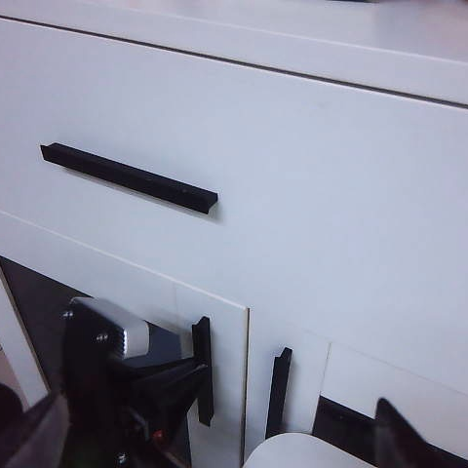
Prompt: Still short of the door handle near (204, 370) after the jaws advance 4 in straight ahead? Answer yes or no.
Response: yes

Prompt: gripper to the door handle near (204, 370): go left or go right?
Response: left

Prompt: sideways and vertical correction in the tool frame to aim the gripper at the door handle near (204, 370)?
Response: 1.8 in left, then 9.0 in down

